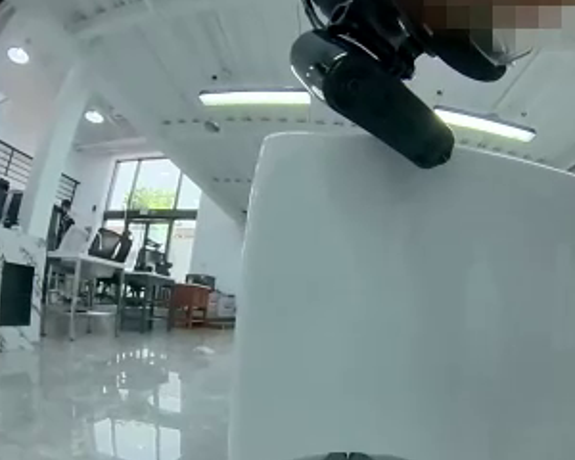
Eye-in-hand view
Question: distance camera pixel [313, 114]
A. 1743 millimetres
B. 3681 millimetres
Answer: B.

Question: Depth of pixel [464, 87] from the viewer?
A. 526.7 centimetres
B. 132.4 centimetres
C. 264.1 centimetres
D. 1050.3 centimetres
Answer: C.

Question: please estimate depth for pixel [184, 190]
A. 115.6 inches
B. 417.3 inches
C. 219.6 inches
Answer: C.

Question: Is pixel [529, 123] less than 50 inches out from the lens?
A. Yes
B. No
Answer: B.

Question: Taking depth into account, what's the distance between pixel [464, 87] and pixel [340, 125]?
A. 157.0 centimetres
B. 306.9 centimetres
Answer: A.

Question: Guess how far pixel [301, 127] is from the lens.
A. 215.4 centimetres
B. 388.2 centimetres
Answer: B.

